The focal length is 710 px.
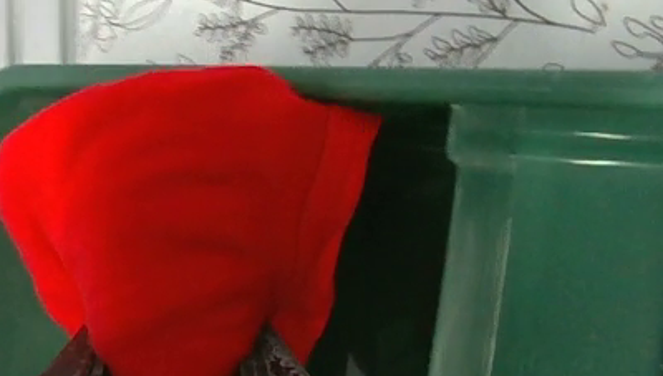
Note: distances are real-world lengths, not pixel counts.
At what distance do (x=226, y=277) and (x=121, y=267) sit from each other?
1.7cm

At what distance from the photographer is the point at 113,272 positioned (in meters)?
0.11

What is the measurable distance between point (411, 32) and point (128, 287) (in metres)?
0.13

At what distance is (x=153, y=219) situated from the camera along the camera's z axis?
112 mm

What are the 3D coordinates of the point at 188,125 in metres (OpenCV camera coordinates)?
(-0.024, -0.011, 0.118)

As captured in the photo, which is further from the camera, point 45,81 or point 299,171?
point 45,81

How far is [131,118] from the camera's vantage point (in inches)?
4.60

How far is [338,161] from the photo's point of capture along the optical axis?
135mm

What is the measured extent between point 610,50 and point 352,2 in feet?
0.23

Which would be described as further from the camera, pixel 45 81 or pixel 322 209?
pixel 45 81

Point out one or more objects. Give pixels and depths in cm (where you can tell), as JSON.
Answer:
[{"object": "green tray", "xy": [551, 272]}, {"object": "underwear", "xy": [178, 204], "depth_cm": 11.4}]

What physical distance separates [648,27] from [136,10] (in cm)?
15.3

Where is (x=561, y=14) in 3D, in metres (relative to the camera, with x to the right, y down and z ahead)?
(0.056, -0.043, 0.198)

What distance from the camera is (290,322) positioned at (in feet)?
0.42

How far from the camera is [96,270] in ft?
0.36

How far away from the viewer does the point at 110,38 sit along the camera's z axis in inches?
9.76

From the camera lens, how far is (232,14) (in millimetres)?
231
